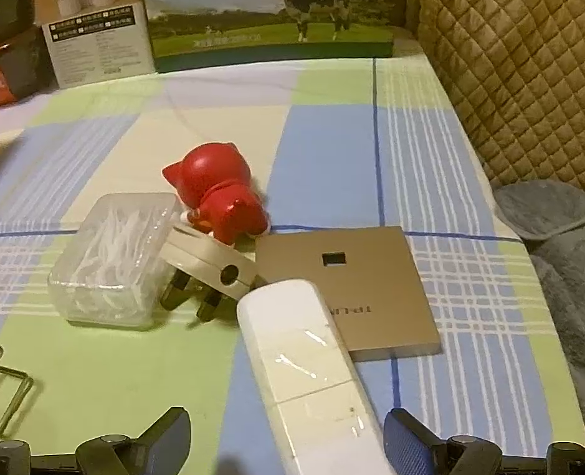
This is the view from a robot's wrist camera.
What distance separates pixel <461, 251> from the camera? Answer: About 0.265 metres
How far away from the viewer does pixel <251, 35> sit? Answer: About 0.488 metres
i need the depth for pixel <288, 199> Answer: About 0.309 metres
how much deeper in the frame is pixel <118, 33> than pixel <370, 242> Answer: About 0.216 metres
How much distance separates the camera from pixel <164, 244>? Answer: About 0.233 metres
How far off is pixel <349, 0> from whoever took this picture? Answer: About 0.463 metres
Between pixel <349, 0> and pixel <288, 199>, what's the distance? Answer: About 0.290 metres
